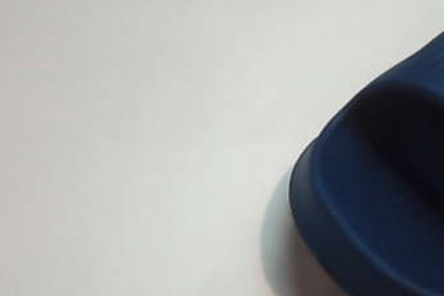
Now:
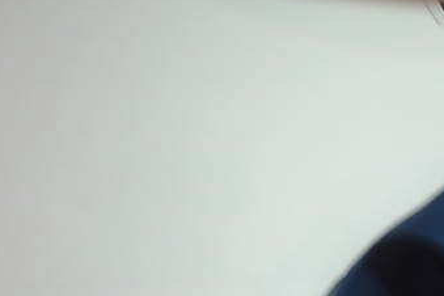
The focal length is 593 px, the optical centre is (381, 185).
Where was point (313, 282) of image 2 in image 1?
[291, 142]
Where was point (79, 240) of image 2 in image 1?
[19, 92]
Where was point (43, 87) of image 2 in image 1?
out of view
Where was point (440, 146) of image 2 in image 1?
out of view
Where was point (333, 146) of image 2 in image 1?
out of view
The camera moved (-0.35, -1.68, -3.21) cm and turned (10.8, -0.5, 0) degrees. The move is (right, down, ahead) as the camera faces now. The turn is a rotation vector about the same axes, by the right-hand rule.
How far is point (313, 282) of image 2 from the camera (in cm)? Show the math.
In image 1: (291, 142)
Lens distortion: small
Corrected for the turn = (291, 142) rotated by (-10.8, 0.5, 0) degrees = (296, 254)
Shift in y = 254 - 282 = -28 px
Pixels from centre = 254 - 185 = 69 px
Depth = (focal length × move down - pixels from centre × move ahead) / shift = (593 × (-1.68) - 69 × (-3.21)) / (-28) = (-996.24 - (-221.49)) / (-28) = -774.75 / (-28) = 27.7 cm
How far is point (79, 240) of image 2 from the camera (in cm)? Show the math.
In image 1: (19, 92)
Lens distortion: small
Corrected for the turn = (19, 92) rotated by (-10.8, 0.5, 0) degrees = (30, 205)
Shift in x = 30 - 79 = -49 px
Pixels from centre = 30 - 381 = -351 px
Depth = (focal length × move right - pixels from centre × move ahead) / shift = (593 × (-0.35) - (-351) × (-3.21)) / (-49) = (-207.55 - 1126.71) / (-49) = -1334.26 / (-49) = 27.2 cm
